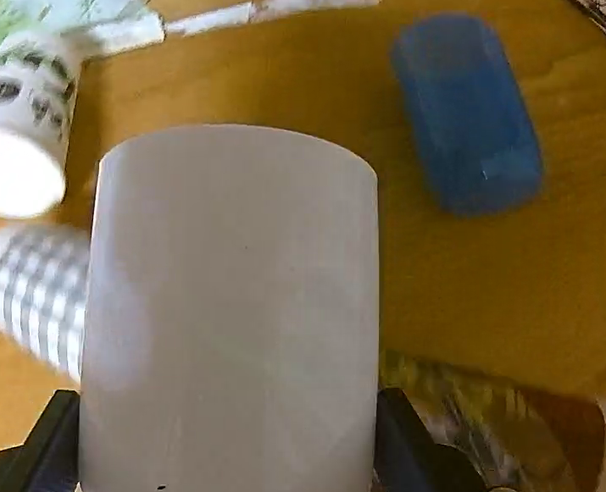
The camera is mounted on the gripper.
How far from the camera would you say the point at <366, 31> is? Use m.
0.324 m

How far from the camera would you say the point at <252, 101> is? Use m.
0.291 m

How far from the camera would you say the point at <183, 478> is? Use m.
0.081 m

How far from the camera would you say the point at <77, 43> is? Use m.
0.290 m

